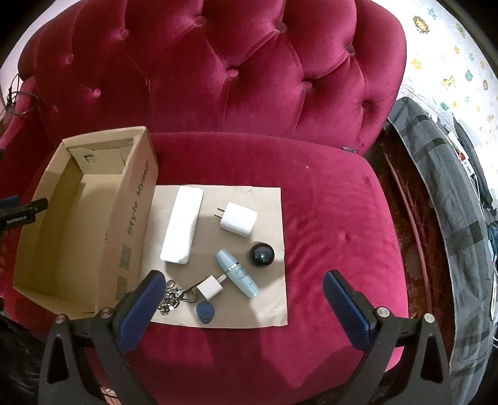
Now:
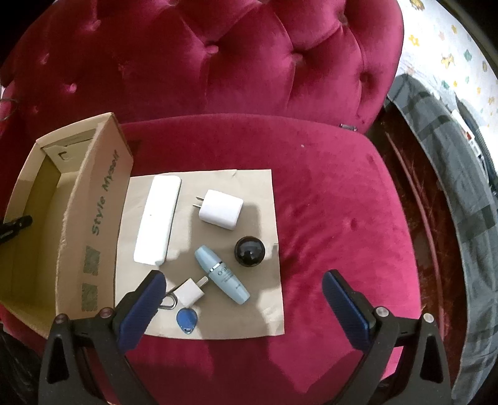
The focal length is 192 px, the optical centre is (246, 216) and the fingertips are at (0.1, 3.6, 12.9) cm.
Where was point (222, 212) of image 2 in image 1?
[239, 221]
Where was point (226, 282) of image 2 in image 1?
[241, 279]
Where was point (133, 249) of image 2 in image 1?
[160, 249]
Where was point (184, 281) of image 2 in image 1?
[206, 277]
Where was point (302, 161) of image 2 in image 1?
[306, 181]
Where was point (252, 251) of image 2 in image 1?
[263, 255]
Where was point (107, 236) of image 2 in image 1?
[137, 236]
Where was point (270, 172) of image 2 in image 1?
[279, 190]
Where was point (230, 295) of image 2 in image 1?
[244, 291]
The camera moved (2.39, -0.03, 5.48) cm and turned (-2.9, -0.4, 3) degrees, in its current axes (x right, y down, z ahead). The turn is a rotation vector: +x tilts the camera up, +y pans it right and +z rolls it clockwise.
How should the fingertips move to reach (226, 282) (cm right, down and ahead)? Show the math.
Same point in image 1: (241, 279)
Lens distortion: too large to triangulate
Estimated depth ≈ 22.2 cm
Right of the camera ≈ -2.4 cm
Down from the camera ≈ 7.9 cm
Offset = (right, down, depth) - fingertips = (-2.4, 7.9, 22.2) - (0.1, 3.6, 12.9) = (-2.5, 4.3, 9.3) cm
Between the fingers? no
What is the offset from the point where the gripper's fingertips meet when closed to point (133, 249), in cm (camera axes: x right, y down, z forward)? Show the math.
Same point in image 1: (160, 249)
Lens distortion: too large to triangulate
Estimated depth ≈ 24.1 cm
Right of the camera ≈ -16.4 cm
Down from the camera ≈ 4.8 cm
Offset = (right, down, depth) - fingertips = (-16.4, 4.8, 24.1) - (0.1, 3.6, 12.9) = (-16.5, 1.2, 11.2) cm
Between the fingers? no
